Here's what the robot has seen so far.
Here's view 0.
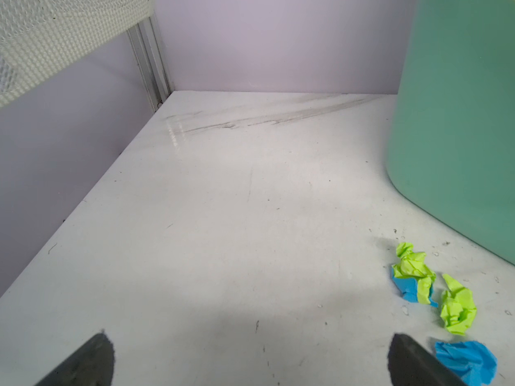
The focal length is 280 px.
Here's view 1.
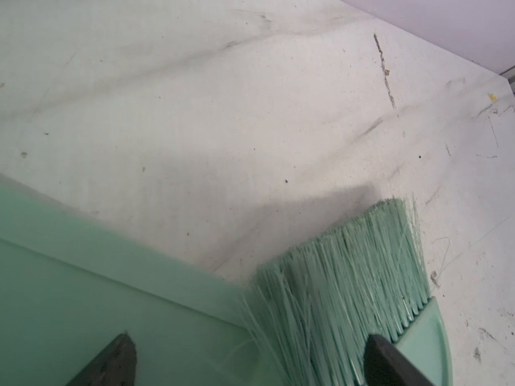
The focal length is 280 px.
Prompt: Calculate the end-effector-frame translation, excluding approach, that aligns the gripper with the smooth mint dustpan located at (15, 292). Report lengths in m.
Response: Left: 0.079 meters, up: 0.019 meters

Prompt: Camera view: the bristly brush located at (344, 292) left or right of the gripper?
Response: Right

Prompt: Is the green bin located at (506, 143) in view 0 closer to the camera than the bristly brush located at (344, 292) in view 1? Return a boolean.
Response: False

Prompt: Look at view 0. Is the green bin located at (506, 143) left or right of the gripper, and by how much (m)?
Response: Right: 0.140 meters

